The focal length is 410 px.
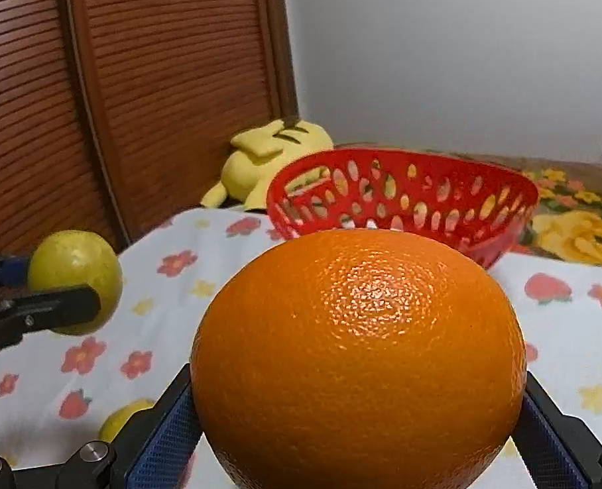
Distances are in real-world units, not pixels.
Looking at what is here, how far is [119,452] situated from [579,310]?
37.3 cm

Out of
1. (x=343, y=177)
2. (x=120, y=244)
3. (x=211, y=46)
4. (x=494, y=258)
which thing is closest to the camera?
(x=494, y=258)

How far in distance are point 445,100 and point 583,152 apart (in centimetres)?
80.0

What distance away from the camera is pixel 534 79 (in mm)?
1678

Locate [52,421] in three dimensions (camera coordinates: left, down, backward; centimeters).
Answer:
(22.6, 15.1, -28.8)

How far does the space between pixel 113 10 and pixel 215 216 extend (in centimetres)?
63.0

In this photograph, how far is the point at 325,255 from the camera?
91mm

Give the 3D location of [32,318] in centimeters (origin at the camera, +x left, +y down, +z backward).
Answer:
(12.3, 3.2, -15.4)

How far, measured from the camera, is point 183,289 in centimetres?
43.6

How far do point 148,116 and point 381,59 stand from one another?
154.9cm

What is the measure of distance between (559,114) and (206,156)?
5.605 ft

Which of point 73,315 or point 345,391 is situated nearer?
point 345,391

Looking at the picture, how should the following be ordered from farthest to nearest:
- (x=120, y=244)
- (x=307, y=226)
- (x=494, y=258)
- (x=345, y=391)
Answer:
(x=120, y=244)
(x=307, y=226)
(x=494, y=258)
(x=345, y=391)

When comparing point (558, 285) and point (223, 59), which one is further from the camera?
point (223, 59)

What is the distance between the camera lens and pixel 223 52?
1.13 m

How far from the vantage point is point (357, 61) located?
2138 mm

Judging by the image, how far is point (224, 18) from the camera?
109.2 cm

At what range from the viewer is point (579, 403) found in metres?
0.23

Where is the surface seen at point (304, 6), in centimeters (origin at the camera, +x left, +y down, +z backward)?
(2.0, -138.9, -210.8)

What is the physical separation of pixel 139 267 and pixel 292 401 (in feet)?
1.53

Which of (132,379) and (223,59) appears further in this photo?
(223,59)

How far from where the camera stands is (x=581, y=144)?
1.70 metres

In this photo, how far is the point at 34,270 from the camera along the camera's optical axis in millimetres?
187
